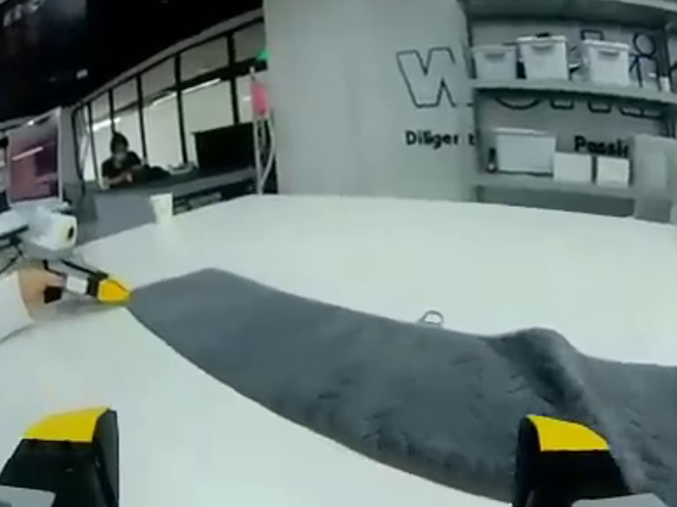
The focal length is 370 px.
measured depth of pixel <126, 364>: 34 cm.
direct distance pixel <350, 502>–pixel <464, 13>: 268 cm.
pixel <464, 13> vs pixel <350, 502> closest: Pixel <350, 502>.
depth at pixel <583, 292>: 44 cm.
